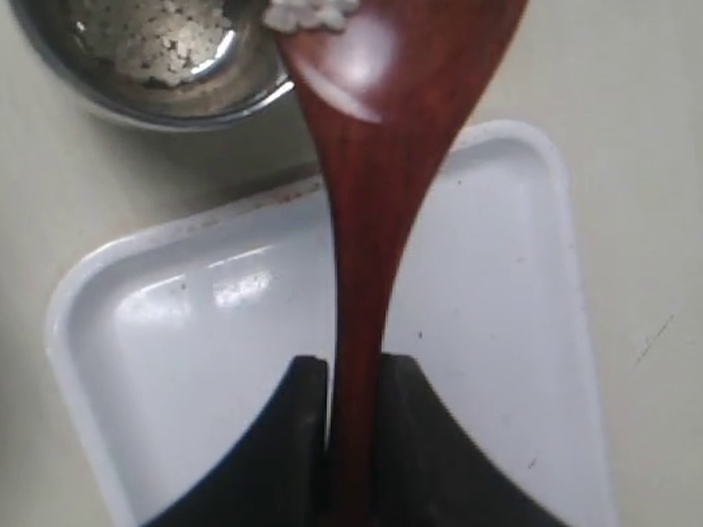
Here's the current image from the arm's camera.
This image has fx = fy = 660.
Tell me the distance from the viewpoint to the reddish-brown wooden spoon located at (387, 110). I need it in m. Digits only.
0.088

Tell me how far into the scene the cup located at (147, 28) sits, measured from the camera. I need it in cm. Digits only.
19.5

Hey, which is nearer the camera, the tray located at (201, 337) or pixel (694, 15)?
tray located at (201, 337)

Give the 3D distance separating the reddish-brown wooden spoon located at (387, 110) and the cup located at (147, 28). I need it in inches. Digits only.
5.3

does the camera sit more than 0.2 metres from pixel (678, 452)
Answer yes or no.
Yes

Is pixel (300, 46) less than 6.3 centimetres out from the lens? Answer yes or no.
No

